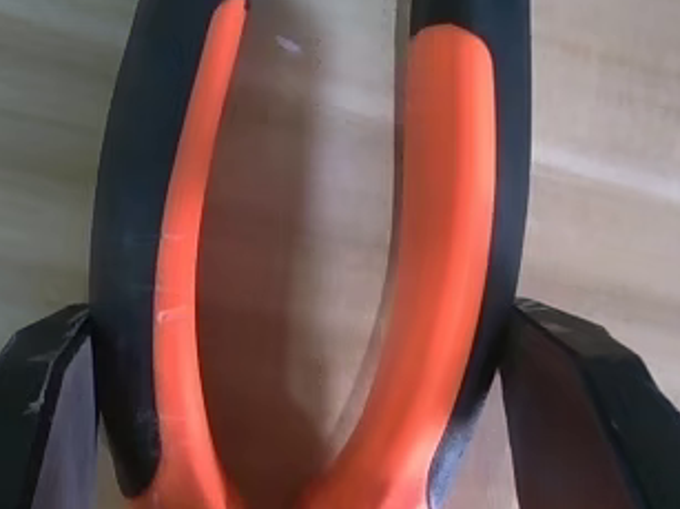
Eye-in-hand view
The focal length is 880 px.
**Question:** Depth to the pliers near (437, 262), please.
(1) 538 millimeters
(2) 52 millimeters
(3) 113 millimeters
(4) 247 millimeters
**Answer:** 3

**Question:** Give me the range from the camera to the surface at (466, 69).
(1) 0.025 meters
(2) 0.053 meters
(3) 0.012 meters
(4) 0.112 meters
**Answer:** 4

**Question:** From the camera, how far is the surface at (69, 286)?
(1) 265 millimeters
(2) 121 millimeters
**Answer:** 2

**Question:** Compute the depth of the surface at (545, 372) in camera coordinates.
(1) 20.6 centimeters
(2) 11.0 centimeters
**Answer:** 2

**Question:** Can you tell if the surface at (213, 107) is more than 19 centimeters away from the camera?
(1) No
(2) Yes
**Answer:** 1

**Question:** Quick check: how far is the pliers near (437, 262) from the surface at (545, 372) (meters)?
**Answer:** 0.019 meters.

